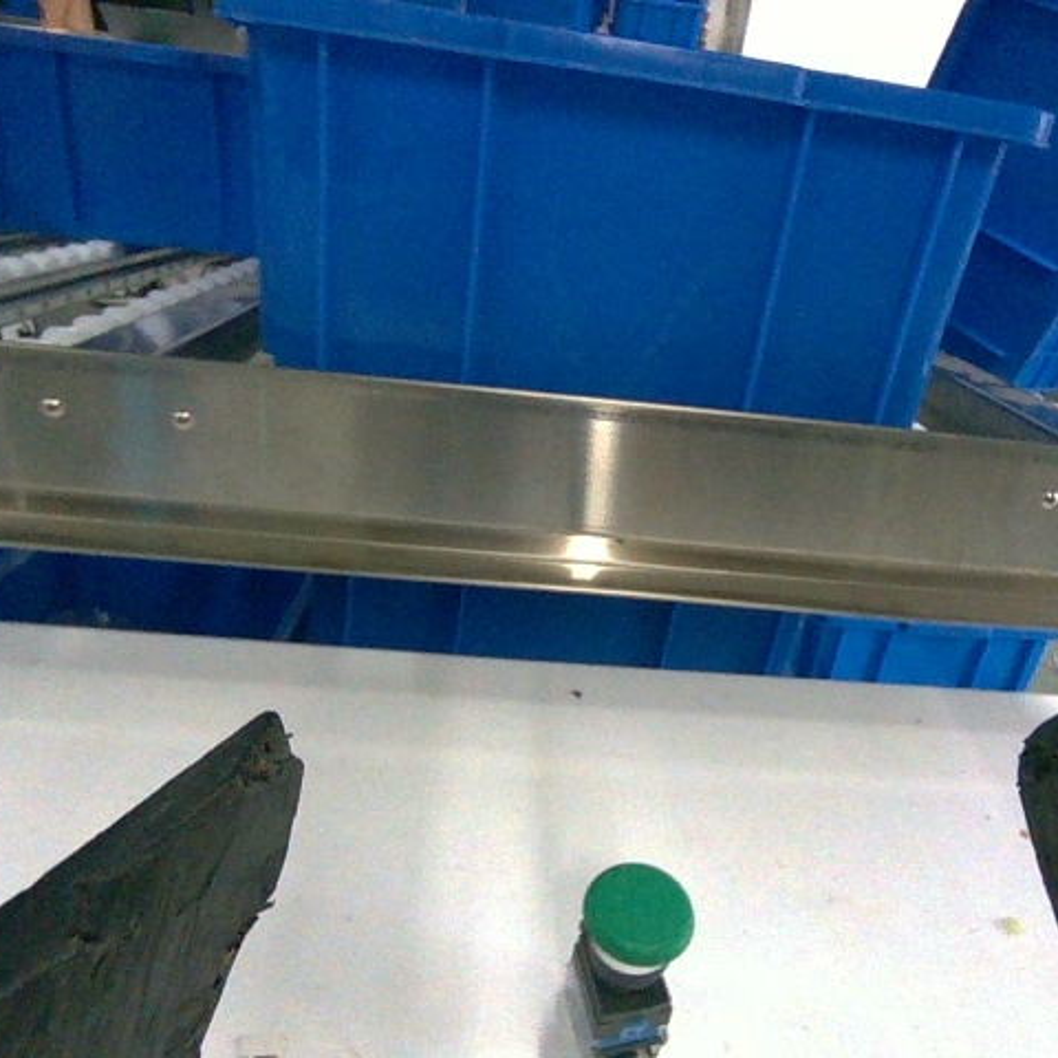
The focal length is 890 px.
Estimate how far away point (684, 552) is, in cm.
43.6
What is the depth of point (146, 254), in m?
0.835
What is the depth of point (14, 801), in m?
0.394
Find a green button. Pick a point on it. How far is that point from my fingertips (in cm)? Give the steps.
Where the fingertips would meet: pixel (661, 747), depth ≈ 10.1 cm
Green button: pixel (638, 913), depth ≈ 29.7 cm
Ahead = object depth - fingertip depth = 29.7 - 10.1 = 19.6 cm
Right of the fingertips ≈ 1.0 cm
Down from the fingertips ≈ 10.1 cm
Total distance = sqrt(ahead^2 + right^2 + down^2) = sqrt(19.6^2 + 1.0^2 + 10.1^2) = 22.1 cm
